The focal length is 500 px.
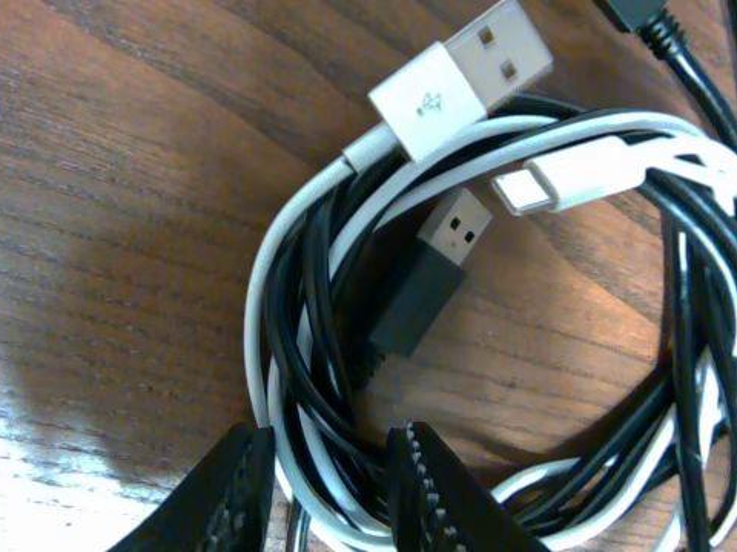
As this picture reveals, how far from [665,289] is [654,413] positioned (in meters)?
0.032

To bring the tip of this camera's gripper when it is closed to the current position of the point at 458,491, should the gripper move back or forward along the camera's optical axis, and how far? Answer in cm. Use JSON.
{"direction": "back", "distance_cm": 2.6}

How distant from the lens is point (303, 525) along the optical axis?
0.339 ft

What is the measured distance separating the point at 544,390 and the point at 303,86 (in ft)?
0.292

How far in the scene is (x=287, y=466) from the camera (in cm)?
9.6

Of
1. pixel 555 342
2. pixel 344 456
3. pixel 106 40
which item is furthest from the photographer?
pixel 555 342

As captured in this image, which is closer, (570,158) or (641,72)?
(570,158)

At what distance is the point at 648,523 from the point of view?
0.479ft

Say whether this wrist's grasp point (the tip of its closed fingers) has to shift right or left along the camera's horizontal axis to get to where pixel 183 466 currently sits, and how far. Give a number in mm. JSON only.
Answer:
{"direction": "left", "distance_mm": 28}

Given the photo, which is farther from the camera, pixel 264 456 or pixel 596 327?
pixel 596 327

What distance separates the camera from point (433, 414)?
4.47 inches

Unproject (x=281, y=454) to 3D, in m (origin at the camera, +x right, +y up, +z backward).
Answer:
(-0.017, -0.035, -0.096)

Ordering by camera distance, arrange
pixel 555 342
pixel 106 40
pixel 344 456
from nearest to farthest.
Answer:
pixel 106 40 → pixel 344 456 → pixel 555 342

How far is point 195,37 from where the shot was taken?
0.083 m

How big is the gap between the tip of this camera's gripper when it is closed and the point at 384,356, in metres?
0.022

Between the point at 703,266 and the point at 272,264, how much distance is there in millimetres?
102

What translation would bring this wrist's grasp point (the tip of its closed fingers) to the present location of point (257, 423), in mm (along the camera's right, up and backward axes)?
(-14, 4, -4)

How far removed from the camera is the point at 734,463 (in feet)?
0.442

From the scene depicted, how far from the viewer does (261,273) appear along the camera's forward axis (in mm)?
91

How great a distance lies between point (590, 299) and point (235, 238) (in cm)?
8.5

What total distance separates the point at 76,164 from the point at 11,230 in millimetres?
15

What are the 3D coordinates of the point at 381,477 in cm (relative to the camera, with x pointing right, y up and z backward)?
(0.2, -4.0, -9.9)

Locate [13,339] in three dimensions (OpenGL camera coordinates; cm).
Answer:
(-6.1, -1.1, -8.0)

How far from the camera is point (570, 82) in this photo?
0.364 ft

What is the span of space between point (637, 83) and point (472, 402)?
0.269ft

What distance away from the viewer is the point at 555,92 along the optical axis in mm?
110

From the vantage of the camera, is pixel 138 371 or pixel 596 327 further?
pixel 596 327
